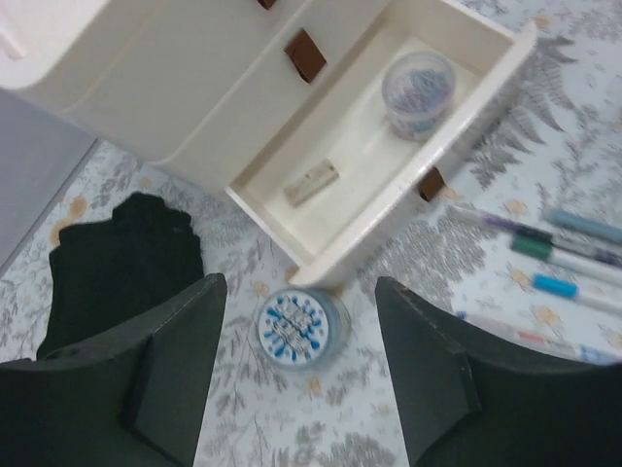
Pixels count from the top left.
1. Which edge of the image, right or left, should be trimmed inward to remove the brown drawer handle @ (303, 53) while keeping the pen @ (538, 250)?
left
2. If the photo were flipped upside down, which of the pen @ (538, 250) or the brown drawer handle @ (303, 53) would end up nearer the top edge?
the pen
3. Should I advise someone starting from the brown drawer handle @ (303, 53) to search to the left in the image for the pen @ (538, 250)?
no
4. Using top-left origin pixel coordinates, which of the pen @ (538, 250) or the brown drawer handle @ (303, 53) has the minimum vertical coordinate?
the brown drawer handle
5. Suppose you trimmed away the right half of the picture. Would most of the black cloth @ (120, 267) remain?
yes
